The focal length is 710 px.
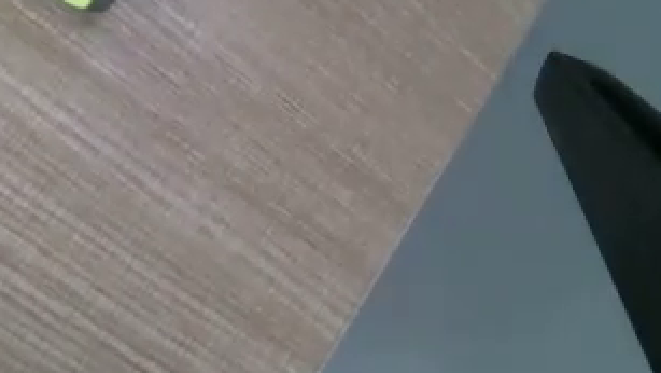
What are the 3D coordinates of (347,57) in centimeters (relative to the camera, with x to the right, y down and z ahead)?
(0.6, -4.9, 26.9)

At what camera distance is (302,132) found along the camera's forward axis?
26.2 centimetres

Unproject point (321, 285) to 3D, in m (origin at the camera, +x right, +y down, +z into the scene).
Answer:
(-0.004, 0.037, 0.272)

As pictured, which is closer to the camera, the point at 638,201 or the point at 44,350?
the point at 638,201

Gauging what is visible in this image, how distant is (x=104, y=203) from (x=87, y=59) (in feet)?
0.162

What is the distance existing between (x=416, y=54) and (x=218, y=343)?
0.134m

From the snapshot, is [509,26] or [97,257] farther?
[509,26]

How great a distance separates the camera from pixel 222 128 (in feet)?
0.814

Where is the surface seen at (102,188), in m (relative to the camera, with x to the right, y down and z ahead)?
(-0.077, 0.001, 0.230)

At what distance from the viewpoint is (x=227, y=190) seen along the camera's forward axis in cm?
25.1

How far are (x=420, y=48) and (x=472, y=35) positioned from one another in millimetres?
26

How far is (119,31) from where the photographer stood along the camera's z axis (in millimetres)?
228

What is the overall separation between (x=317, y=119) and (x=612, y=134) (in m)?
0.167

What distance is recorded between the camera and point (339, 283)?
275 mm

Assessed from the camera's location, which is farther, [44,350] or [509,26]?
[509,26]

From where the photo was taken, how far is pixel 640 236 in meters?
0.101

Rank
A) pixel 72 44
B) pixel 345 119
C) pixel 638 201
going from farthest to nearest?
pixel 345 119 → pixel 72 44 → pixel 638 201

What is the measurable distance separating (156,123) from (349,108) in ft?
0.247

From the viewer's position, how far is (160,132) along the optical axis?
23.8 cm

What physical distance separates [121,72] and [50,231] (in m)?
0.059

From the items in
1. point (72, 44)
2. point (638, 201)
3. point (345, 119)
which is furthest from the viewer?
point (345, 119)

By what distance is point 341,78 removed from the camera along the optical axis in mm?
268

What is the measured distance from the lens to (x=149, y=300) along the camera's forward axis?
0.241 metres
